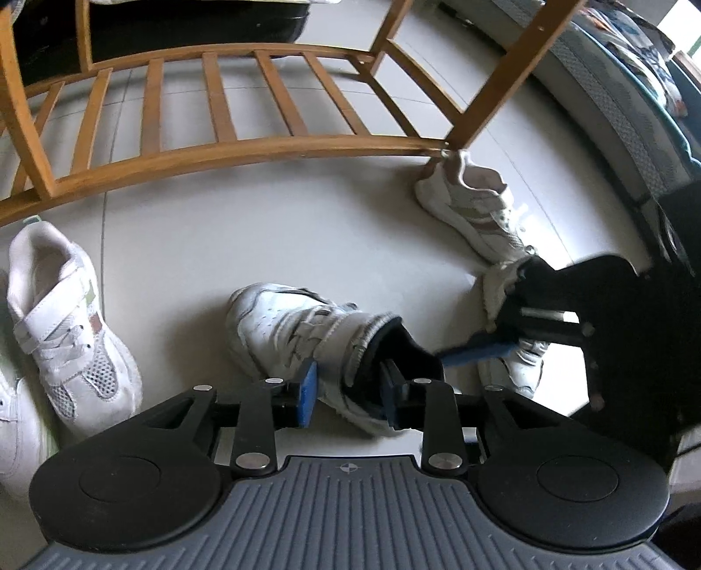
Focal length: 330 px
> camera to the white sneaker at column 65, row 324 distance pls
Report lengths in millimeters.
around 137 millimeters
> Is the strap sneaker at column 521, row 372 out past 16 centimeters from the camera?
yes
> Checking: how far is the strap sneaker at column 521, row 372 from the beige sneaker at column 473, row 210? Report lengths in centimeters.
around 16.5 centimeters
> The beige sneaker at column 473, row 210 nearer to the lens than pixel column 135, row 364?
no
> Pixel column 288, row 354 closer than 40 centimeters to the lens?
yes
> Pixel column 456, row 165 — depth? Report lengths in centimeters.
around 31.1 centimeters
